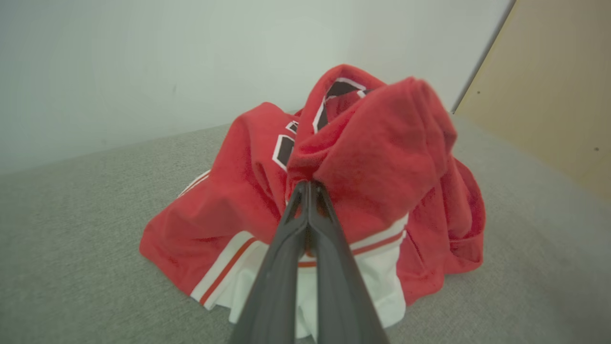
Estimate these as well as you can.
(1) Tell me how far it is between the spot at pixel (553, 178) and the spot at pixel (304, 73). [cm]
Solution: 51.2 centimetres
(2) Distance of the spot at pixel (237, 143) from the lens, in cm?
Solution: 13.7 centimetres
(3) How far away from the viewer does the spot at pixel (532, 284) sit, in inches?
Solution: 7.8 inches
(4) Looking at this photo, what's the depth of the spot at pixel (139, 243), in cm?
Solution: 15.3 centimetres
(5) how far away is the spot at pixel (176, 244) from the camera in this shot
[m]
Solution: 0.138 metres
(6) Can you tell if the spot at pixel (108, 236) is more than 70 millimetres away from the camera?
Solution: yep
